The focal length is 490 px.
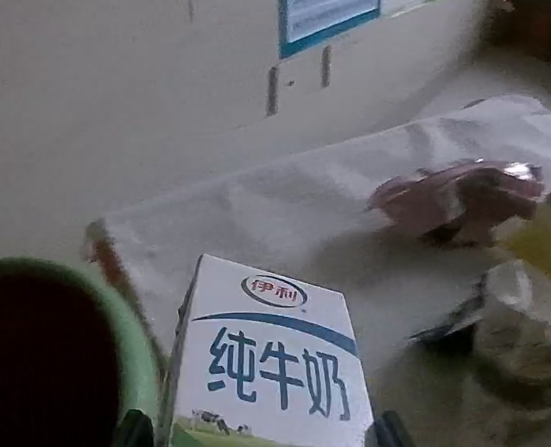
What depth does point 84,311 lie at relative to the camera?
0.856ft

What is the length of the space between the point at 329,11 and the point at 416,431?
0.784 m

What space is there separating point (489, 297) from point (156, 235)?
22.9 centimetres

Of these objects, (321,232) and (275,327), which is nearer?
(275,327)

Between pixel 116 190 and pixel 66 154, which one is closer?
pixel 66 154

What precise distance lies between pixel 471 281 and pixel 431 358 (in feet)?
0.253

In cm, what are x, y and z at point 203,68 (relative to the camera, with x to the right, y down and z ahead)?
(-9.4, -20.9, 62.2)

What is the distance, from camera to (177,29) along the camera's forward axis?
551 millimetres

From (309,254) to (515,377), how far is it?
16.7 cm

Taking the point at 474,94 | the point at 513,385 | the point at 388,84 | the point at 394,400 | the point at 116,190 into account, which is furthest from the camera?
the point at 474,94

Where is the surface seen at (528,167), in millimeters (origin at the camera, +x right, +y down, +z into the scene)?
(207, -53, 361)

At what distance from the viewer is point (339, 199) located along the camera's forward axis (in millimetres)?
378

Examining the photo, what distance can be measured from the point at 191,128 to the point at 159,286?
388 mm

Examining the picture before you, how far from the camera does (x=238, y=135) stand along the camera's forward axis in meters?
0.748

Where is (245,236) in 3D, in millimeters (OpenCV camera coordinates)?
(-21, 9, 344)

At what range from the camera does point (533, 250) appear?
271 millimetres

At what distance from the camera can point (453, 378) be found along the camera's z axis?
0.837 ft

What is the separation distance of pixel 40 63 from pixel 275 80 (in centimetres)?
43.2

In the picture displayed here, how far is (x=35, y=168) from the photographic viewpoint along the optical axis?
453mm

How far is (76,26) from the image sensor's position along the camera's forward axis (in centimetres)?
43.0

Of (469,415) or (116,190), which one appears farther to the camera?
(116,190)

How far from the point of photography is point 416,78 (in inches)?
54.14

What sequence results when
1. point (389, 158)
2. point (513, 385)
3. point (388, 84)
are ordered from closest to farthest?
1. point (513, 385)
2. point (389, 158)
3. point (388, 84)
